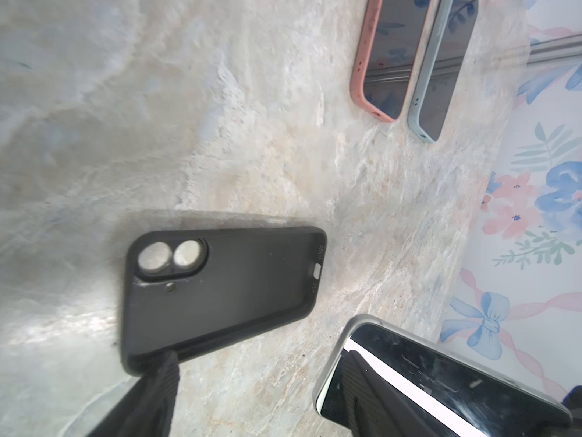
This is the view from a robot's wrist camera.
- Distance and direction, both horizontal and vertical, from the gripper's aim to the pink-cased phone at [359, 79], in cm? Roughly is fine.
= right 8 and up 9
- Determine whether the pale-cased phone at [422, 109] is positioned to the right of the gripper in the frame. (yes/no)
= yes
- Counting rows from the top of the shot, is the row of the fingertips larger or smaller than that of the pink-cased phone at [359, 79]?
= larger
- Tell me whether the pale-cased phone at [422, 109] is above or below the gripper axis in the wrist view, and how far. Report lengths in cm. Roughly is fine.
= up 7
